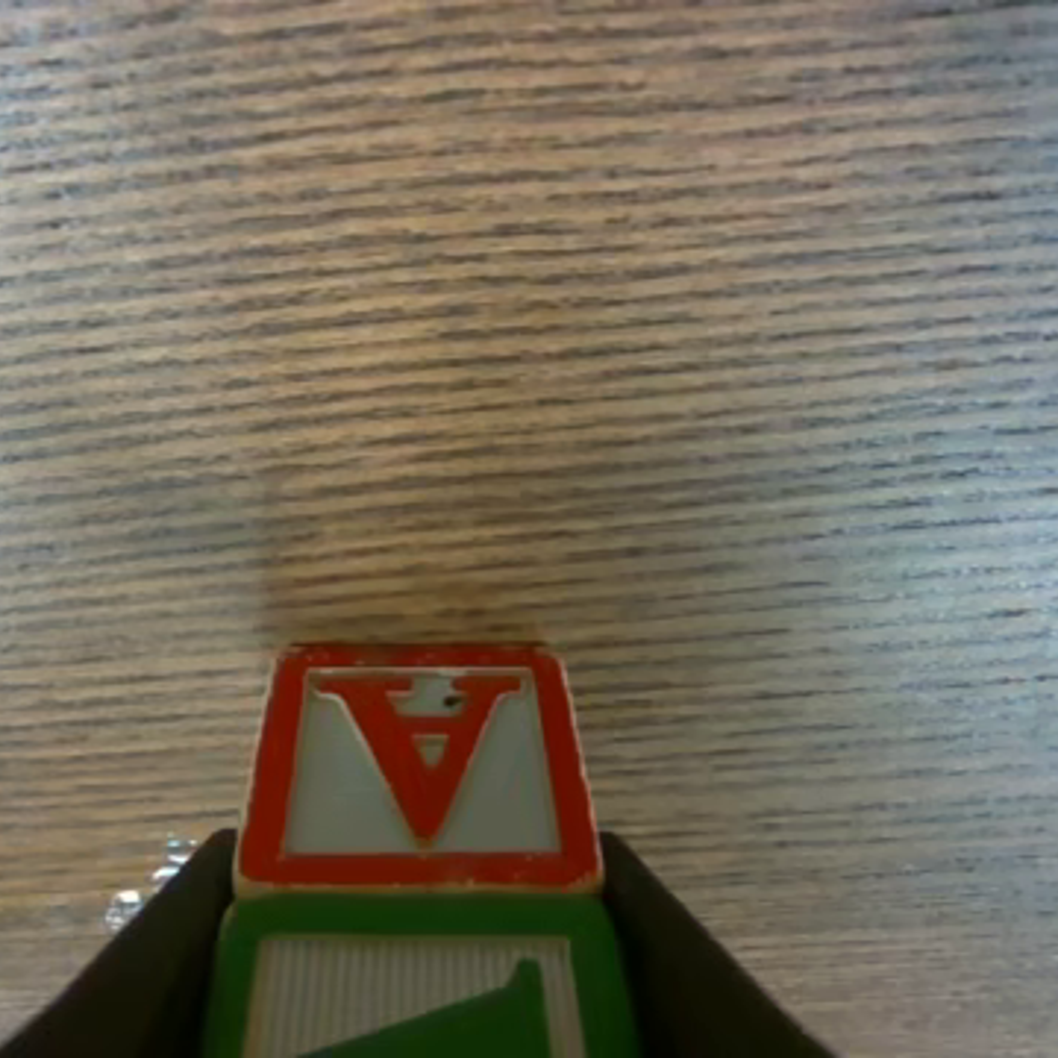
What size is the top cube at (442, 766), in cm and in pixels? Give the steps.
Real span ≈ 2.9 cm
Edge pixels: (255, 770), (581, 764)
Span in the image = √((581 - 255)² + (770 - 764)²) = 326 px
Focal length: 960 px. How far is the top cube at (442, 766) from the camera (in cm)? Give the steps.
Distance = focal length · real span / span in the image = 960 · 2.9 / 326 = 8.5 cm
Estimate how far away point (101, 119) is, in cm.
7.5
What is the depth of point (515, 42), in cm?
7.2
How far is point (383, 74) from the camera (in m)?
0.073
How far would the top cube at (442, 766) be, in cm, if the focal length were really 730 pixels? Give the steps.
Distance = focal length · real span / span in the image = 730 · 2.9 / 326 = 6.5 cm
